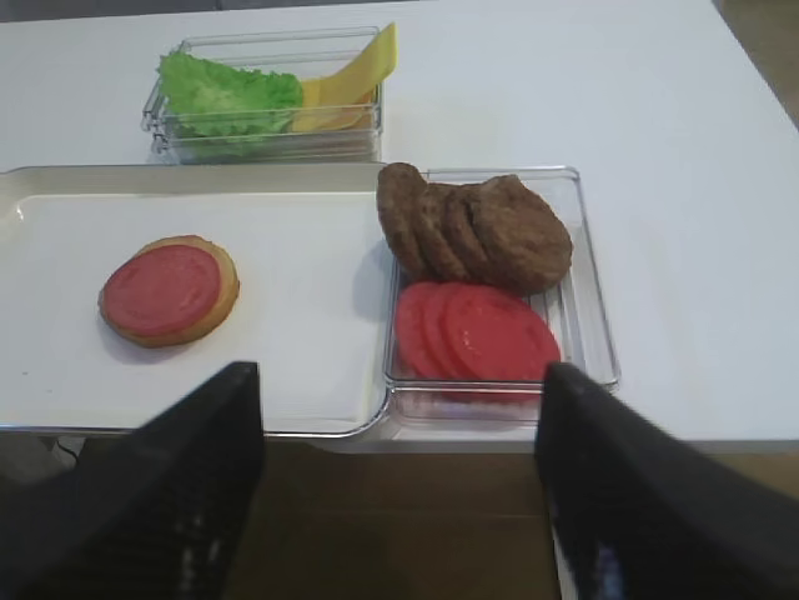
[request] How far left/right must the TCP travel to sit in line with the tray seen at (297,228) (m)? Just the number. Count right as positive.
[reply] -0.084
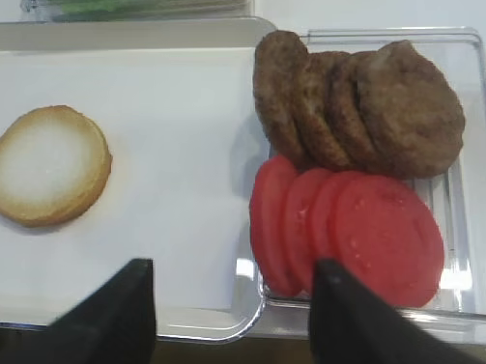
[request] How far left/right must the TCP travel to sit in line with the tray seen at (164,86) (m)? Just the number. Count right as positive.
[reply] -0.055
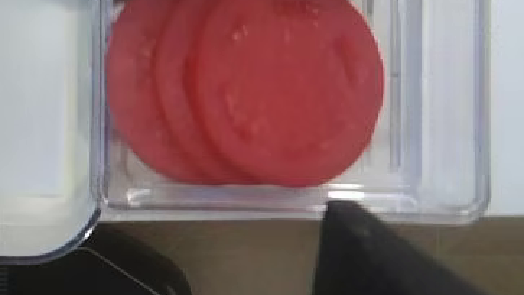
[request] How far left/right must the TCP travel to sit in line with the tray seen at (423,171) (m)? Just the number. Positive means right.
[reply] 0.107
